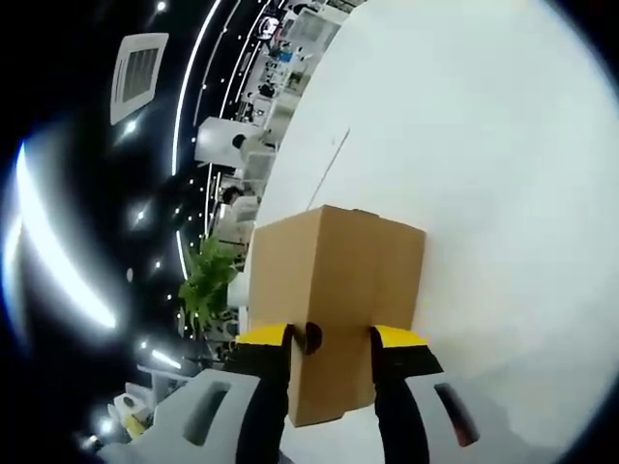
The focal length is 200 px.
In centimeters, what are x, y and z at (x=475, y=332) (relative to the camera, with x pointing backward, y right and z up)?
(-9.2, 9.7, -6.2)

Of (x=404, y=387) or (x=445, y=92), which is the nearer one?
(x=404, y=387)

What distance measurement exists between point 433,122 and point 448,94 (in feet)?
0.114

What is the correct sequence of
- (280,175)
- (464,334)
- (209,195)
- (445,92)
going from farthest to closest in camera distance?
(209,195)
(280,175)
(445,92)
(464,334)

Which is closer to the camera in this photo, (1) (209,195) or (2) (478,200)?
(2) (478,200)

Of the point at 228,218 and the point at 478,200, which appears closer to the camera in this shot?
the point at 478,200

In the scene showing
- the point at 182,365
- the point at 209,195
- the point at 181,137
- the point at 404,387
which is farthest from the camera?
the point at 209,195

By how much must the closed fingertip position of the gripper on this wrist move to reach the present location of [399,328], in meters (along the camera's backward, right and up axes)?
(-0.005, 0.046, -0.014)

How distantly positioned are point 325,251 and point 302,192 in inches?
14.00

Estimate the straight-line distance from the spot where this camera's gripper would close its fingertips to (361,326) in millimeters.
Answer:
20

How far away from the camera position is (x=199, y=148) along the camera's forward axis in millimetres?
4545

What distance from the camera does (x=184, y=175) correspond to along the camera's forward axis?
429.0 cm

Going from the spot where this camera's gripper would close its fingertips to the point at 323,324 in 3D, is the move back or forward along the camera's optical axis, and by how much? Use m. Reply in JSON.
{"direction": "back", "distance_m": 0.026}

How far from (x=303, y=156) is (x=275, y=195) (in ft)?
0.943

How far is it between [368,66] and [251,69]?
6.301 m

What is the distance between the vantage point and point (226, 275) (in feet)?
2.230

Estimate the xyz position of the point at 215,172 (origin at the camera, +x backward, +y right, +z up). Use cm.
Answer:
(-514.9, -315.5, 183.7)

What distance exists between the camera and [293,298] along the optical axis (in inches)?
4.67

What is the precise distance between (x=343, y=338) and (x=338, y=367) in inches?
0.82

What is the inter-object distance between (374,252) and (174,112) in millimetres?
4482

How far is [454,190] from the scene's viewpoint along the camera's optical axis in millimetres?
126

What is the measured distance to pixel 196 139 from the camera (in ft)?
14.375

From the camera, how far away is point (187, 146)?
13.221 feet

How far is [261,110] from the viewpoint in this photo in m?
4.685

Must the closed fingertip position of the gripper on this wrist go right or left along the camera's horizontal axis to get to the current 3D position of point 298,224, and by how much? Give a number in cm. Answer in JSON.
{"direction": "left", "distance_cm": 2.7}

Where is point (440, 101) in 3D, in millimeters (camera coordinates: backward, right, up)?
(-134, 108, 123)

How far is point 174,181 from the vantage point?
12.827ft
